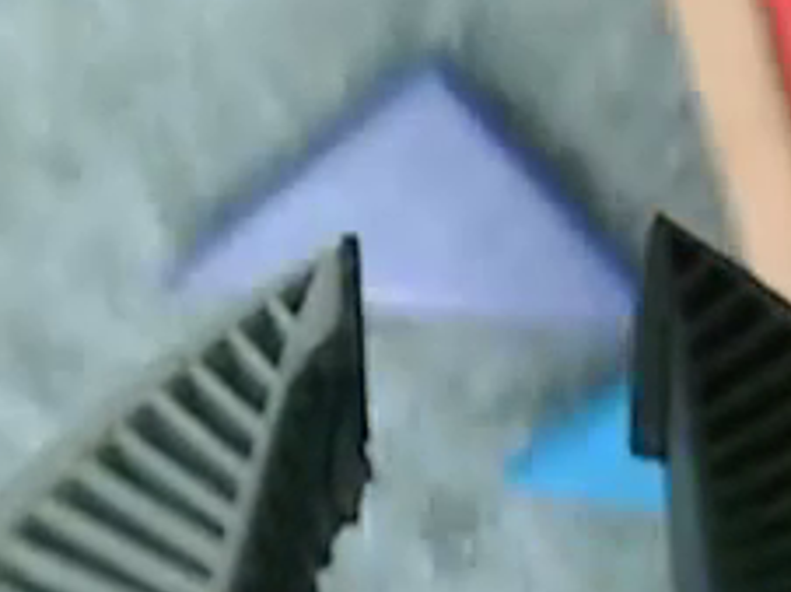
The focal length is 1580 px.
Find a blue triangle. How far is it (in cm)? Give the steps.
Location: (467, 229)
Opposite edges: (400, 315), (418, 63)
Apparent size = √((418 − 400)² + (315 − 63)²) = 253 px
True size ≈ 3.3 cm
Distance from the camera = focal length × true size ÷ apparent size = 1580 × 3.3 ÷ 253 = 20.6 cm
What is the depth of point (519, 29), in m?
0.200
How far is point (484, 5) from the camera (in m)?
0.199
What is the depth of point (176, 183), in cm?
20.6
